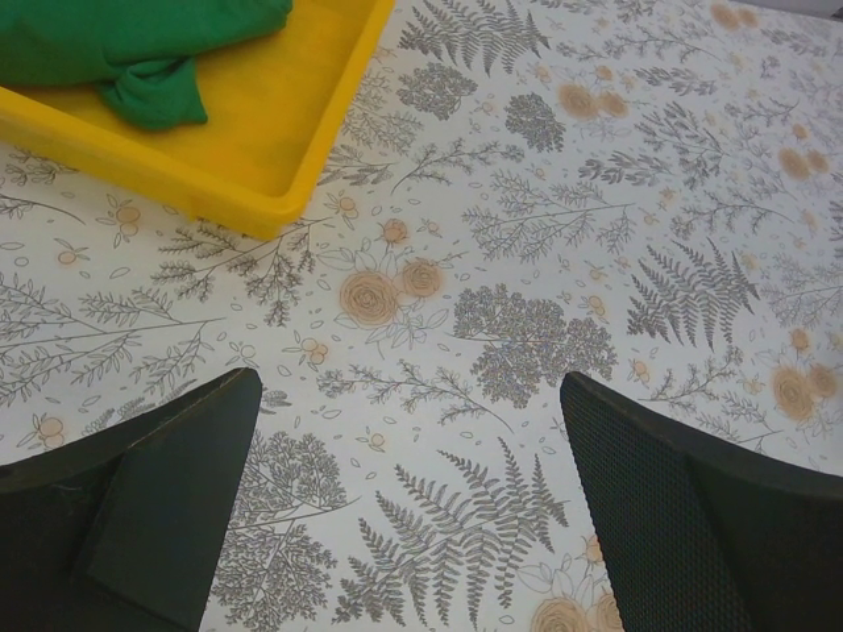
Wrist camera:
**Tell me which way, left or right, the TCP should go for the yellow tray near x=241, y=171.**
The yellow tray near x=241, y=171? left.

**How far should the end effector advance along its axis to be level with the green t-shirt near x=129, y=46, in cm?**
Close to 24.3 cm.

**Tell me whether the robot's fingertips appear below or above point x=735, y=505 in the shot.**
The robot's fingertips appear above point x=735, y=505 in the shot.

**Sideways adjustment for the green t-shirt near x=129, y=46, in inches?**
It's 6.7 in left.

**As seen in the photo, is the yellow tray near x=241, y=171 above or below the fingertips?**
The yellow tray near x=241, y=171 appears above the fingertips in the photo.

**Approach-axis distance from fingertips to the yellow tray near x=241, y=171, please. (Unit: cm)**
I'd say 21.5 cm.

